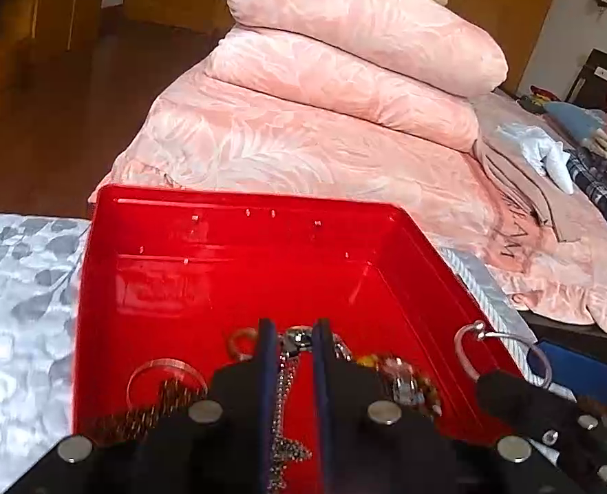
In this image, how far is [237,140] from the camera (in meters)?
0.708

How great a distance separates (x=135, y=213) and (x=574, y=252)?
0.895m

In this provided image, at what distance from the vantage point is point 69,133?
4.581 feet

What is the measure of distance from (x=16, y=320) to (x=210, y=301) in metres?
0.145

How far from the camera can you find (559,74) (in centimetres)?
254.4

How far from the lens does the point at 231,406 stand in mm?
80

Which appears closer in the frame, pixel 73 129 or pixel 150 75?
pixel 73 129

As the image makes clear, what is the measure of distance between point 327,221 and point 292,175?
378 millimetres

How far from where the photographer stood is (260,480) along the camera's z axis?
64 mm

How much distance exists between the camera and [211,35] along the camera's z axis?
3.309m

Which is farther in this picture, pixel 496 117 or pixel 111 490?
pixel 496 117

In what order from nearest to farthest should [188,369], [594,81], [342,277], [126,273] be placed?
[188,369] → [126,273] → [342,277] → [594,81]

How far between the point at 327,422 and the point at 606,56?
2970 mm

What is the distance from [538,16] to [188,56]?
281.6cm

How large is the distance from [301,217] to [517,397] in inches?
9.44

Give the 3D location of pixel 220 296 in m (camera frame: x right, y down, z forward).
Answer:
(-0.063, 0.038, 0.315)

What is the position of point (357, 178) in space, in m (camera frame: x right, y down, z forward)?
(0.095, -0.119, 0.731)

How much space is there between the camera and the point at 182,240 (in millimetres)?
322

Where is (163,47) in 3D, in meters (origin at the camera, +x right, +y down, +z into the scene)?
(-0.990, -1.409, 2.649)

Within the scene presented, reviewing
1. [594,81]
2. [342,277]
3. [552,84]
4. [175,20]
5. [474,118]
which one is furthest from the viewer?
[175,20]

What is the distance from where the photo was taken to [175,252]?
0.326 meters

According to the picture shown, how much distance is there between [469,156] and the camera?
943 millimetres

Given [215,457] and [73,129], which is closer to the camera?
[215,457]
